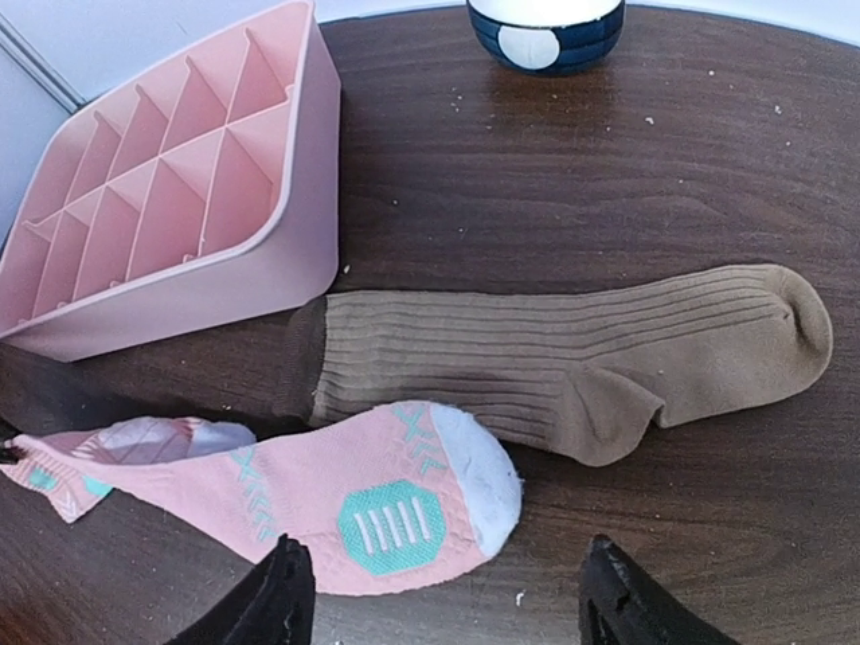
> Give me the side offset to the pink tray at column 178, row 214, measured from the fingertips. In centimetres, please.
Should be 18.5cm to the left.
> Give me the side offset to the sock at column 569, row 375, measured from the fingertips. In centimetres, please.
Should be 6.2cm to the right.
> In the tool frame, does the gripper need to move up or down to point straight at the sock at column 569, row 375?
It's down.
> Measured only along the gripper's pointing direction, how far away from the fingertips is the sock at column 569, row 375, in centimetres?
Still 12.4cm.
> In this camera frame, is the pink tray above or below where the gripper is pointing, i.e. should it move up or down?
Nudge it up.
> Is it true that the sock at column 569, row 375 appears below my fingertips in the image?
No.
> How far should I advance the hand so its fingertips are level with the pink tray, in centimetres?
22.3cm or so.
